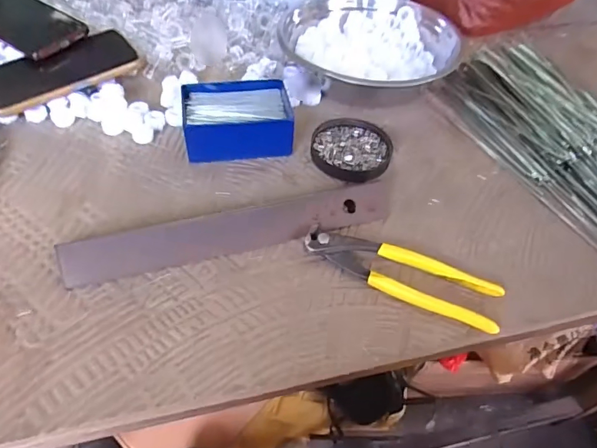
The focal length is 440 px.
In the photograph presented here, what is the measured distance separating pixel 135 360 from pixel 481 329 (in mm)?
264

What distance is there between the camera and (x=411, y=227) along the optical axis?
1.375 feet

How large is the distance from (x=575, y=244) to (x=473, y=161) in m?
0.132

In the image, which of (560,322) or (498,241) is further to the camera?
(498,241)

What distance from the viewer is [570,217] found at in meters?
0.433

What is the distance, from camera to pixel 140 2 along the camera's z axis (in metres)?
0.654

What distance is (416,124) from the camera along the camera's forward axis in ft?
1.719

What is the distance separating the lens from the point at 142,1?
657 mm

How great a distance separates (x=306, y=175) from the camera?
0.453 metres

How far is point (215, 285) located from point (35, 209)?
0.627 feet

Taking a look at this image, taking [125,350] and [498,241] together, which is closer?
[125,350]

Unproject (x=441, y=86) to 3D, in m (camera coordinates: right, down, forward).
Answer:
(0.188, -0.181, 0.580)

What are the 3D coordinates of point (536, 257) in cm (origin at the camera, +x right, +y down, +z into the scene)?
(21.7, 3.1, 40.2)

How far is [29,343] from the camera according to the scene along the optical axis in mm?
322

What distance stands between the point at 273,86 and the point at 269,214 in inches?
6.67

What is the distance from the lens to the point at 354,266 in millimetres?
381

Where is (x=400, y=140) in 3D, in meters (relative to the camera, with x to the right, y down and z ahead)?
(0.116, -0.096, 0.502)

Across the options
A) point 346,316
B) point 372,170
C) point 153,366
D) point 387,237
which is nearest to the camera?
point 153,366

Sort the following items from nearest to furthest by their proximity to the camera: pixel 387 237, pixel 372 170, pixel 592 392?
pixel 387 237 < pixel 372 170 < pixel 592 392

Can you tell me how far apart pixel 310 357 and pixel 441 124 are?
0.337 m

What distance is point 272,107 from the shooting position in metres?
0.472

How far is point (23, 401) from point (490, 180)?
1.489 feet
